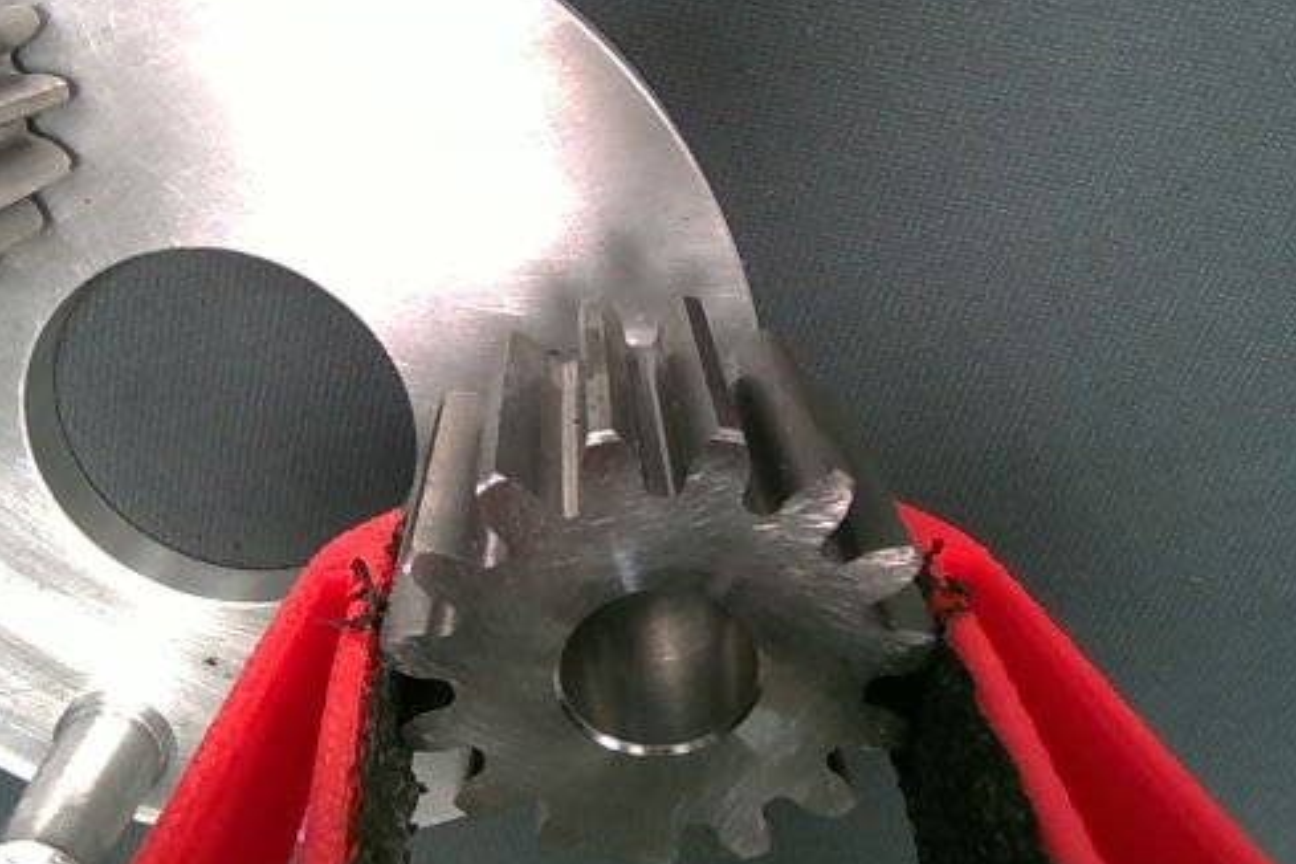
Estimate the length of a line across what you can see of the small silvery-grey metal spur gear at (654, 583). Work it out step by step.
Physical span ≈ 3.9 cm
Endpoints: (411, 507), (914, 664)
Span in pixels = √((914 - 411)² + (664 - 507)²) = 527 px
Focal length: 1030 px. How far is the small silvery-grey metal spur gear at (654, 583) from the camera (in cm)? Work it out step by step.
Distance from the camera = focal length · physical span / span in pixels = 1030 · 3.9 / 527 = 7.6 cm
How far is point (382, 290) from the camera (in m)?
0.121
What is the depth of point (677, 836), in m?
0.082
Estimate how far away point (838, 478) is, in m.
0.071
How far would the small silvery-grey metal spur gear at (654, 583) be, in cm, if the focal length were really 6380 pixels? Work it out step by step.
Distance from the camera = focal length · physical span / span in pixels = 6380 · 3.9 / 527 = 47.2 cm
